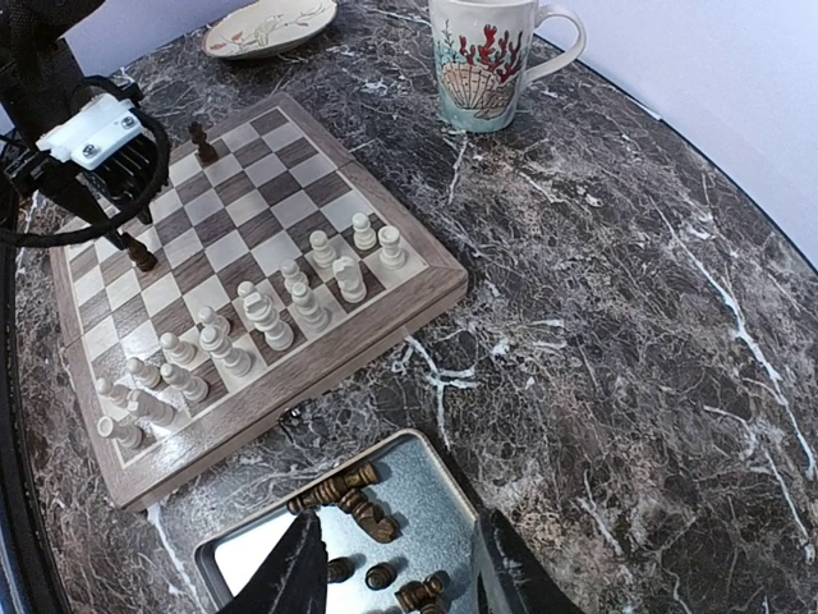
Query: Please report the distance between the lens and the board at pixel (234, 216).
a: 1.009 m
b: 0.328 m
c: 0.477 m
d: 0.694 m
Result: b: 0.328 m
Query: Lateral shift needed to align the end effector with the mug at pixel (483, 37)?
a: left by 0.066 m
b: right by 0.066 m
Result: b: right by 0.066 m
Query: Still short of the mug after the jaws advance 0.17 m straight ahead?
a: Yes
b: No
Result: a: Yes
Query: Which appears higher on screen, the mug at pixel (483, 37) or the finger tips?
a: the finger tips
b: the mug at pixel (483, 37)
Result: b: the mug at pixel (483, 37)
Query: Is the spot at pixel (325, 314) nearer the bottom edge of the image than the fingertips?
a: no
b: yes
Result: a: no
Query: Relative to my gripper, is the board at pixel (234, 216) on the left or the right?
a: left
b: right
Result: a: left
